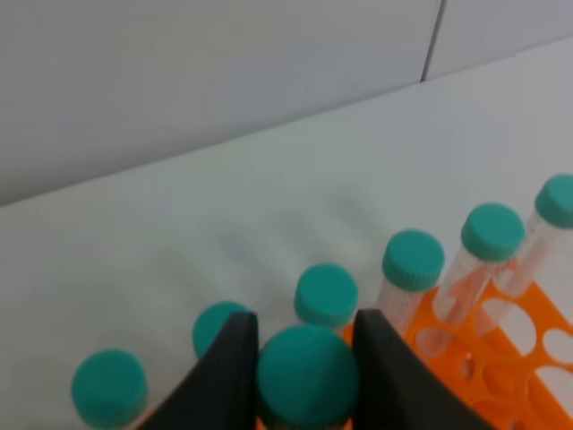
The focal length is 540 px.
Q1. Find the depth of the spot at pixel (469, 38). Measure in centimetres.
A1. It's roughly 42.6 centimetres from the lens.

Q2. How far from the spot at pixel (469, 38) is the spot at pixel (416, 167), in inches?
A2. Best guess: 5.1 inches.

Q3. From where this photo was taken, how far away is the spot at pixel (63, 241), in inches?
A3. The camera is 12.3 inches from the spot at pixel (63, 241).

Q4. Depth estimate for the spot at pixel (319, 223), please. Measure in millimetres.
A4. Its depth is about 336 millimetres.

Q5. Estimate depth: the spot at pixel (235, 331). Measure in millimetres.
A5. I'd say 108 millimetres.

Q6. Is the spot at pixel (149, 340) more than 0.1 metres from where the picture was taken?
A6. yes

